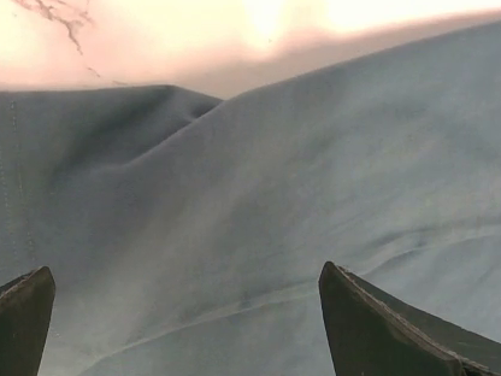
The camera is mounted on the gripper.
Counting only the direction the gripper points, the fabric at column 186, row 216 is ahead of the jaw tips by 2.0 inches.
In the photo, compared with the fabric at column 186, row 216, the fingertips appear lower.
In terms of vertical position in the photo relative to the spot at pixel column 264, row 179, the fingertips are further down.
